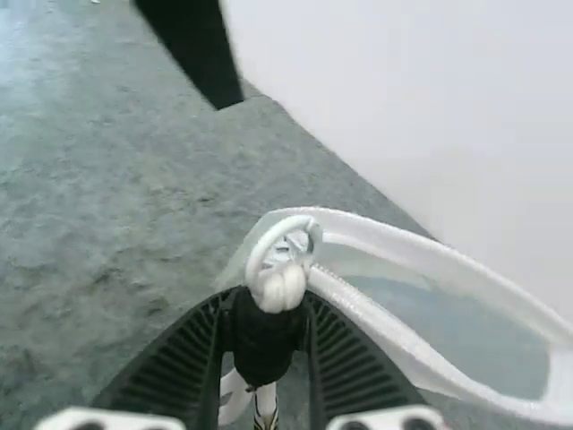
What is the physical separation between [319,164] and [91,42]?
318 mm

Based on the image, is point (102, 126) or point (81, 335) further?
point (102, 126)

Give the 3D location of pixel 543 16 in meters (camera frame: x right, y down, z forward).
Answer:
(0.224, -0.179, 0.362)

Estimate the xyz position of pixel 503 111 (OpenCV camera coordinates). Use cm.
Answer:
(20.9, -10.5, 40.7)

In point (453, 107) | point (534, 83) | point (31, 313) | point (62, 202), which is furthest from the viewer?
point (453, 107)

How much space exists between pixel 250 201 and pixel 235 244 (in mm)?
61

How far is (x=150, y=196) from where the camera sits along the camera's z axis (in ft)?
1.187

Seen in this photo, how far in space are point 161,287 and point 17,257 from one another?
0.319 ft

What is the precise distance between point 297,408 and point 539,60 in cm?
37.1

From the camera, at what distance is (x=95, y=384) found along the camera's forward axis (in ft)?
0.811

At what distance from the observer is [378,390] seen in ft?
0.283

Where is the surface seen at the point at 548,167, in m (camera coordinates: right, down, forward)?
(0.250, -0.047, 0.401)

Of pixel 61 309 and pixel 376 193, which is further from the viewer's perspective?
pixel 376 193

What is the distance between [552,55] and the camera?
36.8 cm

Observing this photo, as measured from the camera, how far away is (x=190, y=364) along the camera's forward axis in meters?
0.095

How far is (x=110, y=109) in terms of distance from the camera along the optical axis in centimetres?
42.5

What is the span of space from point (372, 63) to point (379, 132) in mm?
79

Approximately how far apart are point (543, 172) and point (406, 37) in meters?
0.199

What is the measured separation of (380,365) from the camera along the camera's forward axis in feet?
0.305

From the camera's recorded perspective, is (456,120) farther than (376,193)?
No

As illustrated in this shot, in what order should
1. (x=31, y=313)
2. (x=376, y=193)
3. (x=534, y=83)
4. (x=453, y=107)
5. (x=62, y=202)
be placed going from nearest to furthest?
1. (x=31, y=313)
2. (x=62, y=202)
3. (x=534, y=83)
4. (x=453, y=107)
5. (x=376, y=193)

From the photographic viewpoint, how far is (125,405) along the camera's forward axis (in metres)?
0.079

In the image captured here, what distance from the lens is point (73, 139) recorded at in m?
0.376
